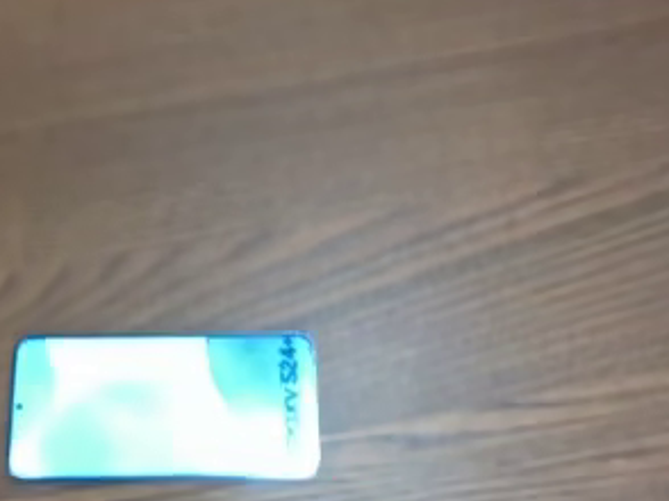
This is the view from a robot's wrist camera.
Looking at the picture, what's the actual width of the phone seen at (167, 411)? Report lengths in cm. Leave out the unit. 7.4
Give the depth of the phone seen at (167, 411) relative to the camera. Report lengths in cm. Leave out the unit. 38.3
